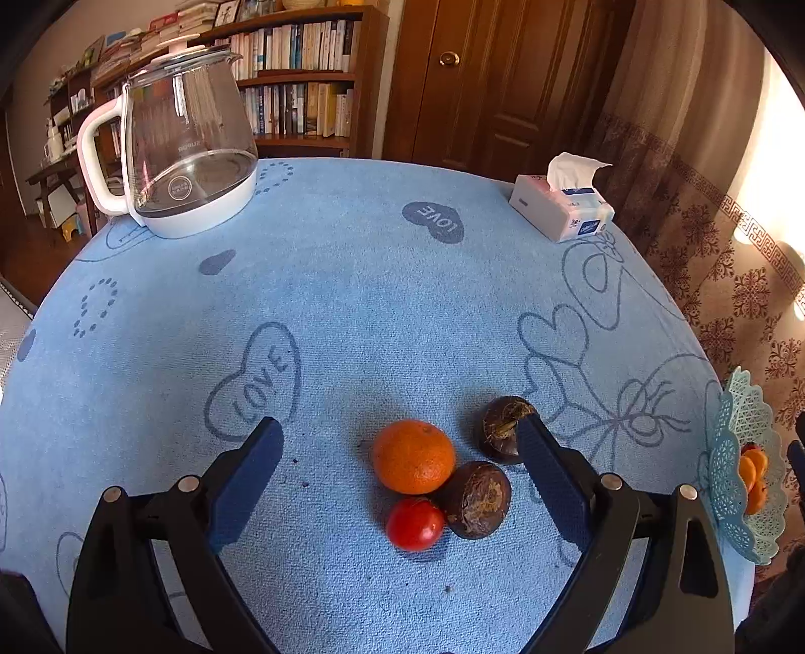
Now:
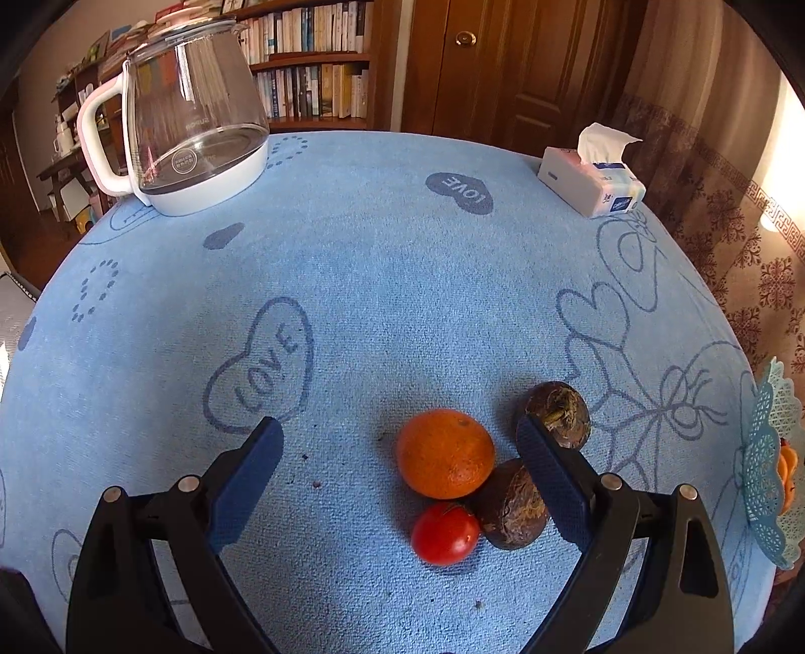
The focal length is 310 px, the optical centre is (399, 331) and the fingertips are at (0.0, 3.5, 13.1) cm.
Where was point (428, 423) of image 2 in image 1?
[397, 430]
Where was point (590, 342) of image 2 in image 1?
[548, 360]
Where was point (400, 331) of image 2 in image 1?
[375, 353]
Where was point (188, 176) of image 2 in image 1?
[184, 202]
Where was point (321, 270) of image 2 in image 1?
[306, 298]
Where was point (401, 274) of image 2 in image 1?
[377, 302]
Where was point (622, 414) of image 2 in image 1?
[577, 424]
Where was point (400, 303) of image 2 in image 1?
[376, 328]
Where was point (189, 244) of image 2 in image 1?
[185, 267]
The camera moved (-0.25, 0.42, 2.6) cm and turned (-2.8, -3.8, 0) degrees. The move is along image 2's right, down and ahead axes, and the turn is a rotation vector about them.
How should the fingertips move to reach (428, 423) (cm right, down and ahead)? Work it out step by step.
In image 1: (397, 430)
Lens distortion: small
With the camera's turn undone = (397, 430) rotated by (2.8, 3.8, 0) degrees = (417, 414)
Disparity in x = 417 - 428 = -11 px
Pixels from centre = 417 - 399 = 18 px
Depth = (focal length * move right - pixels from centre * move ahead) / disparity = (310 * (-0.25) - 18 * 2.6) / (-11) = (-77.5 - 46.8) / (-11) = -124.3 / (-11) = 11.3 cm
Right of the camera = (x - centre x) * depth / focal length = (428 - 399) * 11.3 / 310 = 1.1 cm
Down from the camera = (y - centre y) * depth / focal length = (423 - 331) * 11.3 / 310 = 3.4 cm
Offset = (right, down, depth) - fingertips = (1.1, 3.4, 11.3) - (0.0, 3.5, 13.1) = (1.1, -0.1, -1.8) cm
Between the fingers? yes
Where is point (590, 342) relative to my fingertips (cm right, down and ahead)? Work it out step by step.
In image 1: (548, 360)
Lens distortion: too large to triangulate
Estimated depth ≈ 17.8 cm
Right of the camera ≈ 12.7 cm
Down from the camera ≈ 0.7 cm
Offset = (right, down, depth) - fingertips = (12.7, 0.7, 17.8) - (0.0, 3.5, 13.1) = (12.7, -2.8, 4.7) cm
Between the fingers? no
